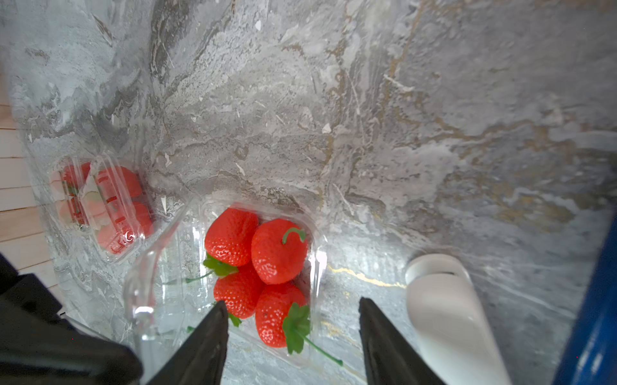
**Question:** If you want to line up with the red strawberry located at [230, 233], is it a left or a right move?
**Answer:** The answer is left.

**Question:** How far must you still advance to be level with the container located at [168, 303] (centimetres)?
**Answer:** Close to 12.4 cm.

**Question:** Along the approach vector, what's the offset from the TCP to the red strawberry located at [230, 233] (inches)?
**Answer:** 2.6 in ahead.

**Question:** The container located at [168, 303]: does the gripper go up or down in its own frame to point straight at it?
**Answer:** Move down.

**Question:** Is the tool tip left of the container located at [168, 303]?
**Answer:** No.

